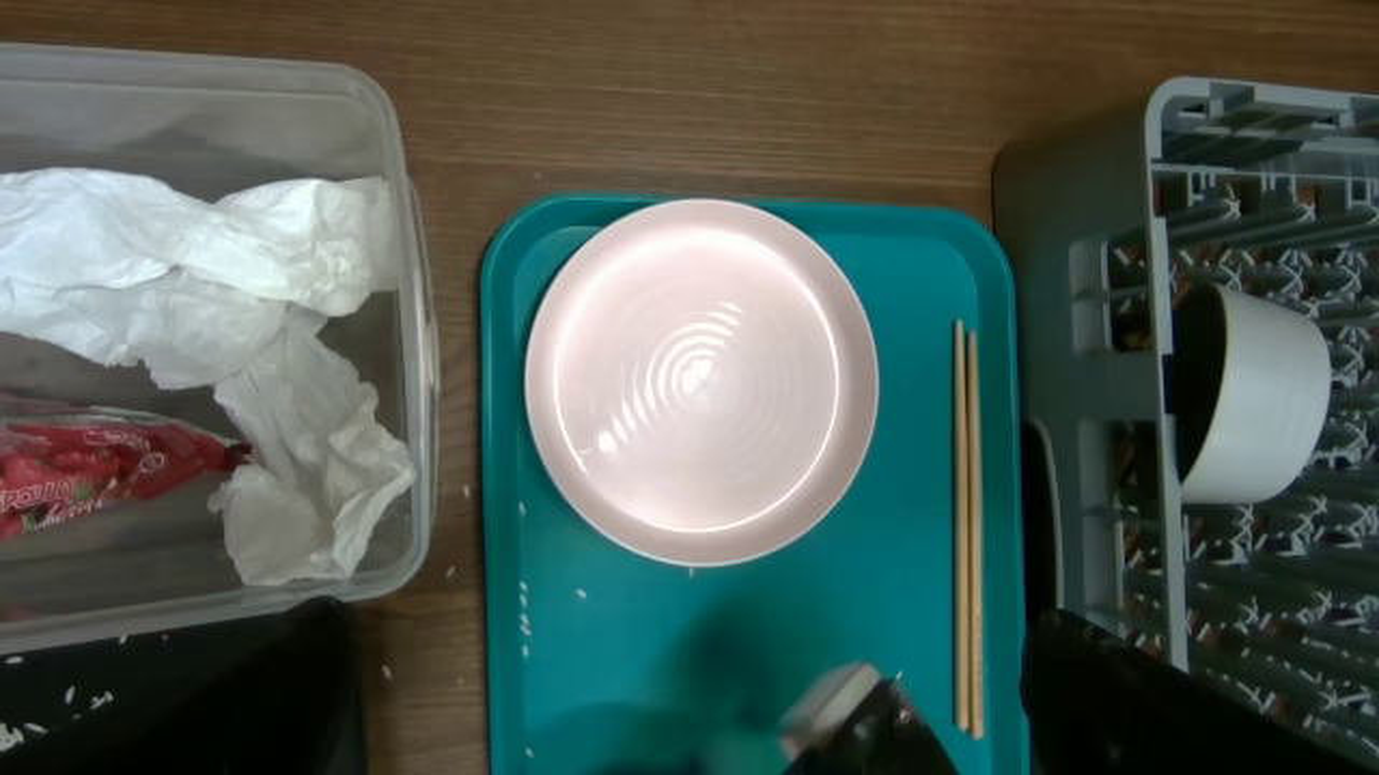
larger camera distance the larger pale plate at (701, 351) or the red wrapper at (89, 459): larger pale plate
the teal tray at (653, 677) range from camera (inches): 14.5
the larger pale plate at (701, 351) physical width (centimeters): 18.8
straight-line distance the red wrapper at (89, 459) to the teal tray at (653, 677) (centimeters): 26.1
